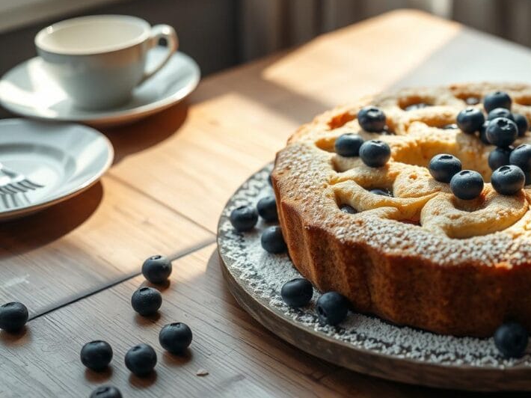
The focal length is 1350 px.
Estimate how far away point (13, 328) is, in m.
0.80
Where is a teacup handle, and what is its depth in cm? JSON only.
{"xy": [155, 42], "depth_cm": 106.7}
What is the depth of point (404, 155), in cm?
87.7
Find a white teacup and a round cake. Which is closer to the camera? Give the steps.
White teacup: at (102, 56), depth ≈ 101.3 cm
Round cake: at (489, 230), depth ≈ 78.8 cm
Compare the depths: 78.8 < 101.3
Answer: round cake
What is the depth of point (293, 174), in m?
0.84
